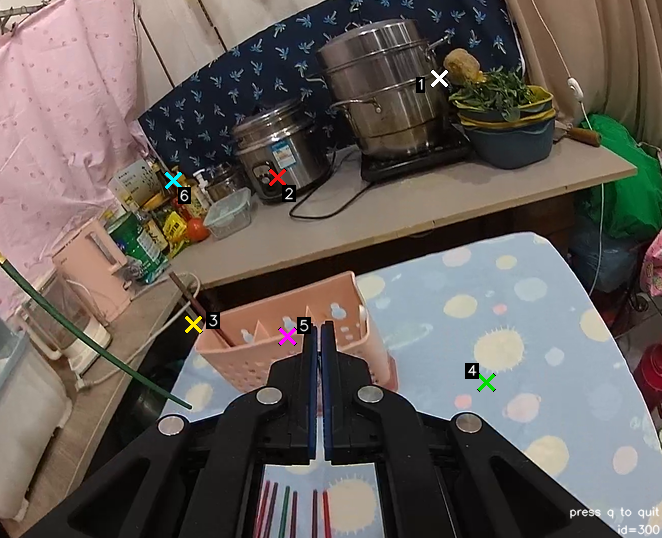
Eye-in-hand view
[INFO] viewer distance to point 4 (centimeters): 30
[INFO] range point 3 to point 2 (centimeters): 46
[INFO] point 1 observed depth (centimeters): 61
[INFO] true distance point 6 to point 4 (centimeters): 122
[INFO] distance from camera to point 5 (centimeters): 28
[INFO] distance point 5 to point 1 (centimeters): 68
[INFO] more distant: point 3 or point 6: point 6
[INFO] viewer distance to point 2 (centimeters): 83
